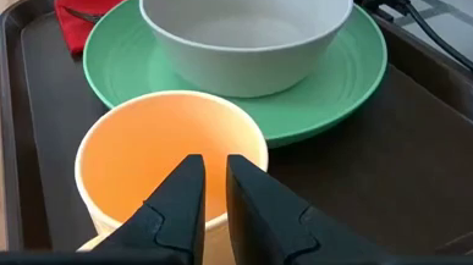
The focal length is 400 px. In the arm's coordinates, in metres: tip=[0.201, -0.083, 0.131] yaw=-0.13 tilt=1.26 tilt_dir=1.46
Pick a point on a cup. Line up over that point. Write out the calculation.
Cup: at (170, 153)
Spot straight below the gripper: below the image
Gap right in the image ≈ -0.024 m
Gap up in the image ≈ 0.089 m
Image right, in the arm's axes = (cos(yaw), sin(yaw)) = (cos(-0.13), sin(-0.13)) = (0.992, -0.130)
Image up, in the arm's axes = (-sin(yaw), cos(yaw)) = (0.130, 0.992)
Move = gap right × image right + gap up × image up = -0.024 × (0.992, -0.130) + 0.089 × (0.130, 0.992) = (-0.012, 0.091) m
Goal = tip + move = (0.201, -0.083) + (-0.012, 0.091) = (0.189, 0.008) m
Length of the move = √((-0.012)² + 0.091²) = 0.092 m
Lined up before moving (within 0.02 m)? 0.092 ≥ 0.02, so no
